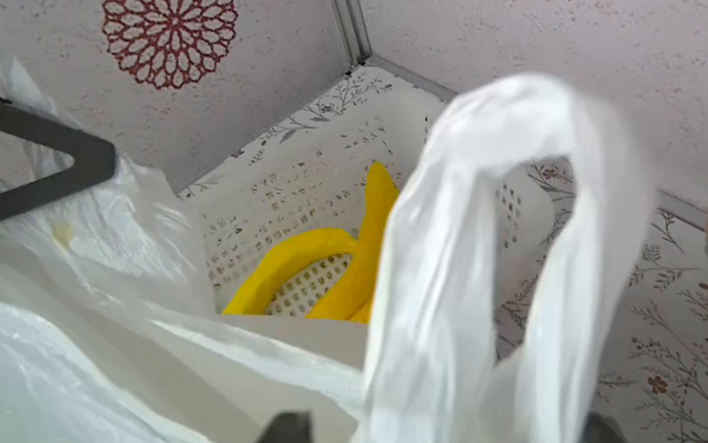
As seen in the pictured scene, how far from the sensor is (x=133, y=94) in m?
0.79

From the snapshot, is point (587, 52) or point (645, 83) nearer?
point (645, 83)

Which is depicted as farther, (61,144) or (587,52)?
(587,52)

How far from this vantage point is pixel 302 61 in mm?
924

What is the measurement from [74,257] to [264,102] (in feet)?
2.22

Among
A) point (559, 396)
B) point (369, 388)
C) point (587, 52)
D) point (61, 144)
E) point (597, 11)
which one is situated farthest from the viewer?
point (587, 52)

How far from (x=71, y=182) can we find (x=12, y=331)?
0.06 meters

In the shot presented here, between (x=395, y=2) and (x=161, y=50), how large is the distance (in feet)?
1.04

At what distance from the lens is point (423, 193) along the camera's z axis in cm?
11.2

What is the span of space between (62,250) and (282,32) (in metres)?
0.67

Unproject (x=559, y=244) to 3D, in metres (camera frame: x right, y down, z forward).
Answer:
(0.034, 0.003, 0.095)

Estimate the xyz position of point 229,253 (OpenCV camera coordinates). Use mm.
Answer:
(-134, 27, 710)

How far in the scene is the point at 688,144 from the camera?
21.71 inches

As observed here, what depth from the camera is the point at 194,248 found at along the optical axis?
28.2cm

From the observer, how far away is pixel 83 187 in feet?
0.88

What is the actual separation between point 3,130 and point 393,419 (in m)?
0.21

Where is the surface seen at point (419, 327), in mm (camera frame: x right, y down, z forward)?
(13, 17, 111)

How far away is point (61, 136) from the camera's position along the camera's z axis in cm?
26.1

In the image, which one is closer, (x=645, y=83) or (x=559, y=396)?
(x=559, y=396)

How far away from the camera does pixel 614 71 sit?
1.875 feet

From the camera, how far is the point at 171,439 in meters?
0.23

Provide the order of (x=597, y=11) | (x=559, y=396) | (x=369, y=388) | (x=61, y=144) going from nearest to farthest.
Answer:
(x=559, y=396)
(x=369, y=388)
(x=61, y=144)
(x=597, y=11)

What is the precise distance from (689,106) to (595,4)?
132 millimetres
